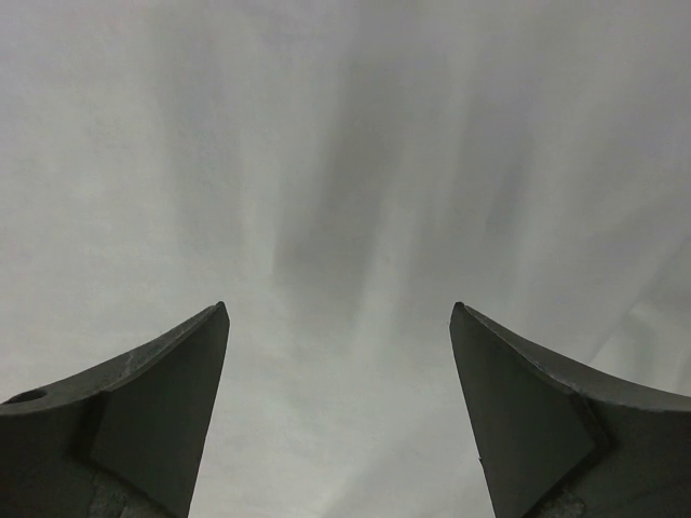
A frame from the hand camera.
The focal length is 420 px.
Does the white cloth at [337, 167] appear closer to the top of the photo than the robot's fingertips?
yes

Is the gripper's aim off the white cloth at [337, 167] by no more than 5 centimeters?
yes

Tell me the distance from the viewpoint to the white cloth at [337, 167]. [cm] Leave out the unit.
16.6

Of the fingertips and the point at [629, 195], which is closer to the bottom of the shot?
the fingertips

